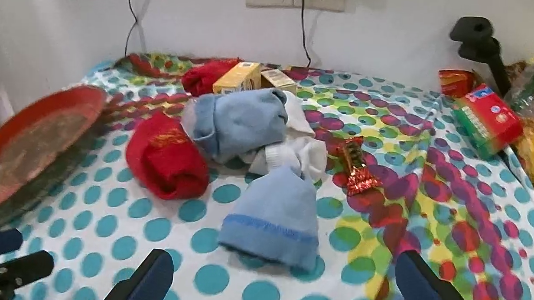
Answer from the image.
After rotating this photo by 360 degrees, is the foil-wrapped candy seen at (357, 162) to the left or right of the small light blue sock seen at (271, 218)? right
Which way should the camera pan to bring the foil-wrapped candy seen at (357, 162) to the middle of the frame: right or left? right
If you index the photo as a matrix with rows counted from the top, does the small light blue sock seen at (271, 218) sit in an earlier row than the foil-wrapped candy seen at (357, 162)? no
